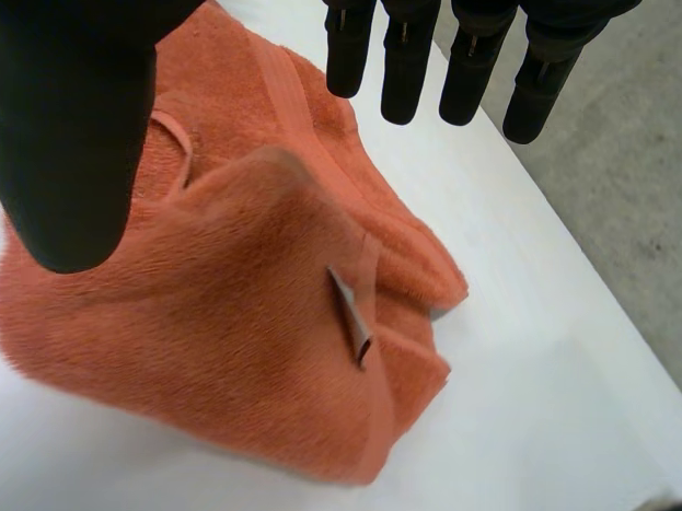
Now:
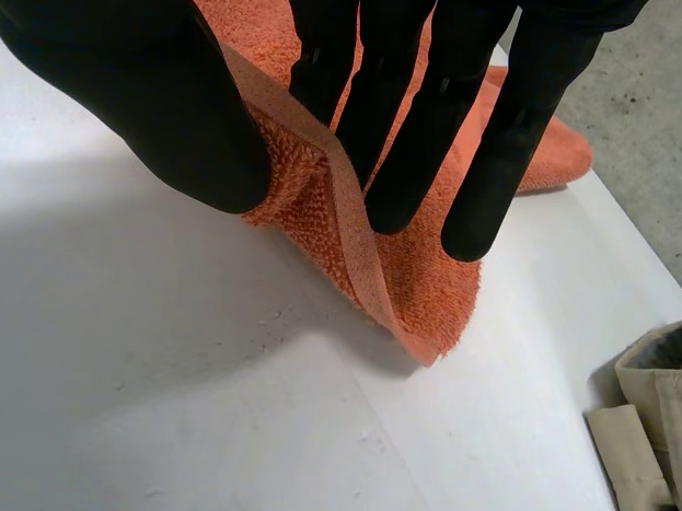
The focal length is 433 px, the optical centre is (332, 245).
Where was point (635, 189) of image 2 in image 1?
[661, 330]
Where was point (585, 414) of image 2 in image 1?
out of view
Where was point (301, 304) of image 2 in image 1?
out of view
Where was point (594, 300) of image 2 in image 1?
[583, 474]
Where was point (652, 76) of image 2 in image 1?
[675, 228]
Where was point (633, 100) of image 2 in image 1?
[657, 247]
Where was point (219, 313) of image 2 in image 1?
out of view
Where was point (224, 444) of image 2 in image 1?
out of view
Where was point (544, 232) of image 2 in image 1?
[539, 405]
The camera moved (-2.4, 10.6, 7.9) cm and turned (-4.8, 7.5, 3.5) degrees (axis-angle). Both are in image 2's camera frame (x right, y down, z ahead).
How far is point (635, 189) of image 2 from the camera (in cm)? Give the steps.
In image 1: (661, 330)
Lens distortion: small
Without the rotation = (661, 330) rotated by (4.8, -7.5, -3.5) degrees = (579, 271)
Parallax in y = 271 - 189 = 82 px
Pixels from centre = 271 - 245 = 26 px
Depth = (focal length · move down - pixels from centre · move ahead) / parallax = (433 · 10.6 - 26 · 7.9) / 82 = (4589.8 - 205.4) / 82 = 4384.4 / 82 = 53.5 cm
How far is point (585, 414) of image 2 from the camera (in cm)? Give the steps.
In image 1: out of view, so can't triangulate
Depth ≈ 22.9 cm
